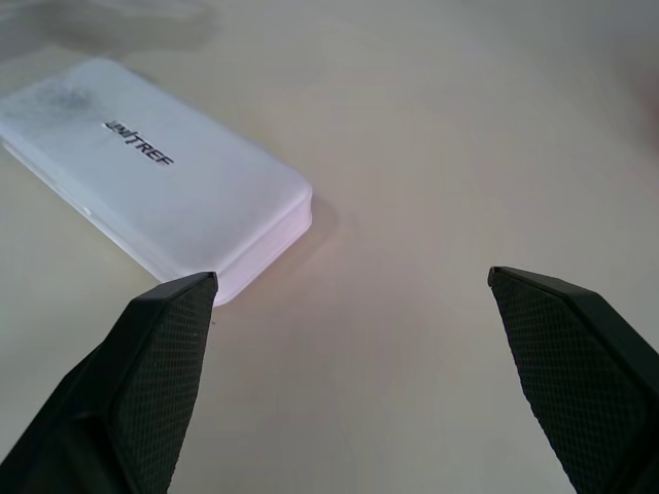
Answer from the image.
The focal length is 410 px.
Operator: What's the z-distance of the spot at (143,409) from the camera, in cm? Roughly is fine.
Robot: 6 cm
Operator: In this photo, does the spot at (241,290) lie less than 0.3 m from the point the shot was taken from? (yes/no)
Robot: Yes
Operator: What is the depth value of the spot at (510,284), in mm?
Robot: 93 mm
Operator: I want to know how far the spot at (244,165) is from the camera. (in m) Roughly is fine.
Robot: 0.19 m
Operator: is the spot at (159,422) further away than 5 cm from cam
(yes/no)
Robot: Yes
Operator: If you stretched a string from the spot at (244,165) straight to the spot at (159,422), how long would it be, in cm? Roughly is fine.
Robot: 14 cm
